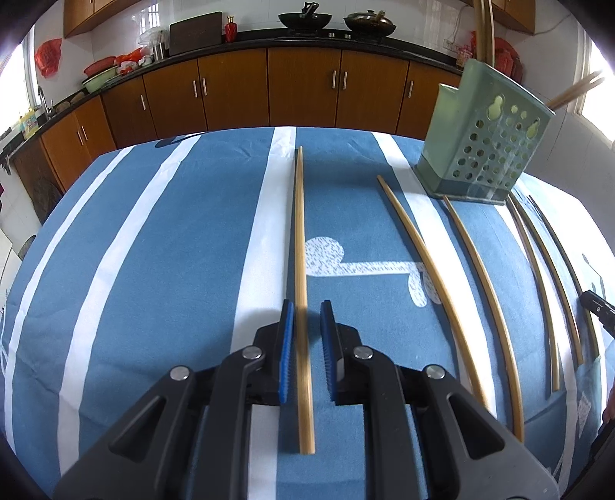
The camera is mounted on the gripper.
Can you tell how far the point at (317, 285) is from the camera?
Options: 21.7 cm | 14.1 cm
14.1 cm
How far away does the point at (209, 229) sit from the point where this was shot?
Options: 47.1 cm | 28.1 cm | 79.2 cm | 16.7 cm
16.7 cm
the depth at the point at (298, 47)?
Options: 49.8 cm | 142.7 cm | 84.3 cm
84.3 cm
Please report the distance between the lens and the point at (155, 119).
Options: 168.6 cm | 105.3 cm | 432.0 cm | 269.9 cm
105.3 cm
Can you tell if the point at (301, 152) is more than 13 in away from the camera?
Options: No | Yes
No
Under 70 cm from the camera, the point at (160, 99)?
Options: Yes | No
No
